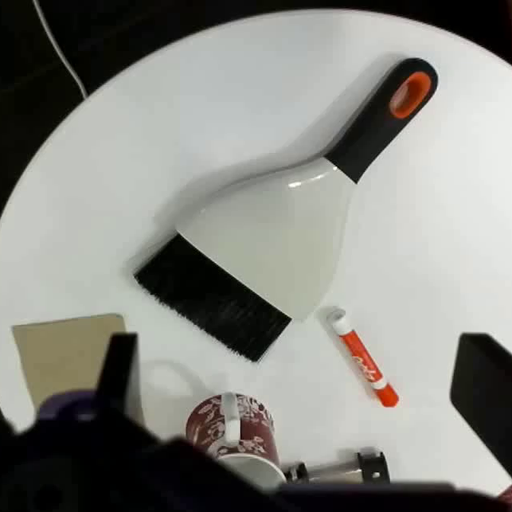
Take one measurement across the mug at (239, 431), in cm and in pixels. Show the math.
Actual size ≈ 9.3 cm
Edge pixels: (198, 405), (277, 455)
Apparent size = √((277 − 198)² + (455 − 405)²) = 93 px
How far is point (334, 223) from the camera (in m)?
0.497
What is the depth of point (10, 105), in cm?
115.7
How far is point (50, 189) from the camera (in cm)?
50.2
